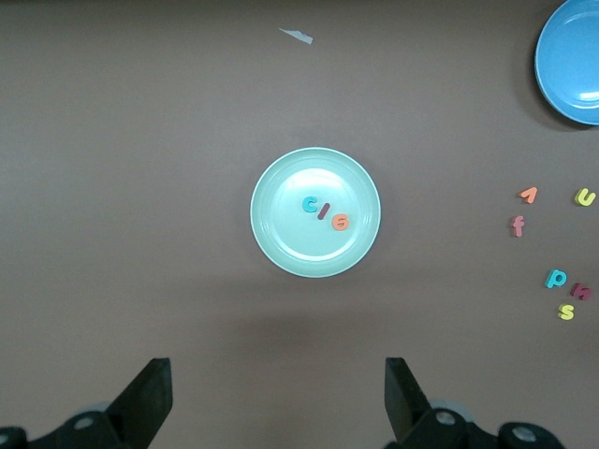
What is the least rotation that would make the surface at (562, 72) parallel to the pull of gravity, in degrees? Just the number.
89
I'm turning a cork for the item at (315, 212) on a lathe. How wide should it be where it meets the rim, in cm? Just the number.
18.5
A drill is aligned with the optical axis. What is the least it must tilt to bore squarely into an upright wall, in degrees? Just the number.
86
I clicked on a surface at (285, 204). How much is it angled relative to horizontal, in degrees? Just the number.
2
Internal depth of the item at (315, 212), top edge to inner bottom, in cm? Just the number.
1.8
